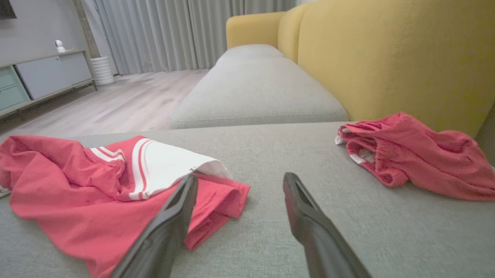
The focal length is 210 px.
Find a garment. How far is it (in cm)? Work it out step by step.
Location: (91, 193)
Endpoints: (71, 256), (141, 136)
Size in the image = √((141 − 71)² + (256 − 136)²) = 139 px
Real size ≈ 15.8 cm
Depth = focal length × real size ÷ size in the image = 210 × 15.8 ÷ 139 = 23.9 cm
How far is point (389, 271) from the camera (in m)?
0.172
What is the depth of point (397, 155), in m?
0.236
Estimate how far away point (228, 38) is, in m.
2.568
